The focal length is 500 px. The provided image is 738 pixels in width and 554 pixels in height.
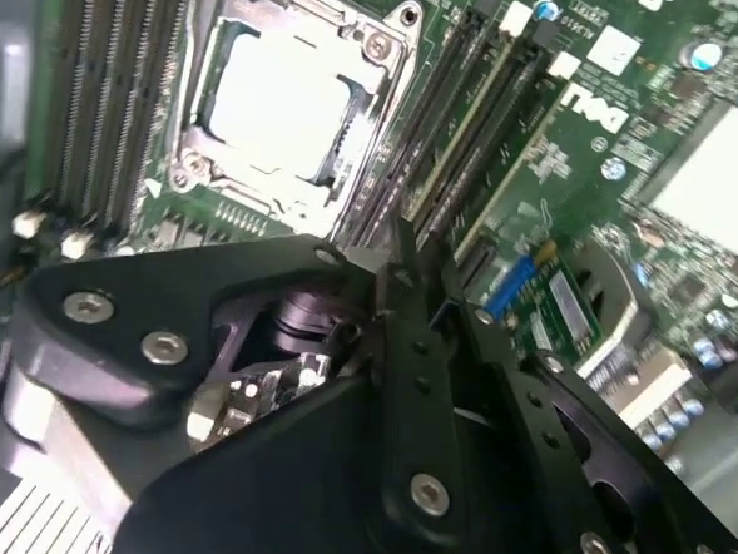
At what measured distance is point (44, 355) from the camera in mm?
66

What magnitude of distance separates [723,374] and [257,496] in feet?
0.757

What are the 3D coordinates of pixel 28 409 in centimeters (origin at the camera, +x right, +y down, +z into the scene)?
(-5.0, 1.9, 7.3)

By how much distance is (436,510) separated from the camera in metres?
0.061

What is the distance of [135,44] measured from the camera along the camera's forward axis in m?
0.177

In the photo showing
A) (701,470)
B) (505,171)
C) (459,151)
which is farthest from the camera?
(701,470)

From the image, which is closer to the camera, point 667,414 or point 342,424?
point 342,424

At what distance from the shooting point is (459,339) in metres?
0.118

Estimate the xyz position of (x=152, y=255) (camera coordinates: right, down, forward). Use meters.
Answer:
(-0.038, -0.004, 0.088)

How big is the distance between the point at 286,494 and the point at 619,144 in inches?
6.85

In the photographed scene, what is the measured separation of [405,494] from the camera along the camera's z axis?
0.201ft

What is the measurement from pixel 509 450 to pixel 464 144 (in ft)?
0.421

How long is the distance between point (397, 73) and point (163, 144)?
96 millimetres

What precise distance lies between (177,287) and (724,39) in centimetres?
18.7

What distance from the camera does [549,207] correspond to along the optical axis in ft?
0.640

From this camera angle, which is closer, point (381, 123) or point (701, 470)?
point (381, 123)

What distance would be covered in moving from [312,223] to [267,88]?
0.055 metres

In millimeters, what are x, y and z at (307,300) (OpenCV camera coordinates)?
(-13, 5, 107)

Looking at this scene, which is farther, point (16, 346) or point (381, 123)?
point (381, 123)

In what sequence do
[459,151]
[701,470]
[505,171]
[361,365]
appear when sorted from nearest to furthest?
[361,365]
[505,171]
[459,151]
[701,470]

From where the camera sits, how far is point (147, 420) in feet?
0.222

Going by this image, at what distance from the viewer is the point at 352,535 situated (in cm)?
6.1

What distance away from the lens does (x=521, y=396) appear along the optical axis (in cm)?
9.2
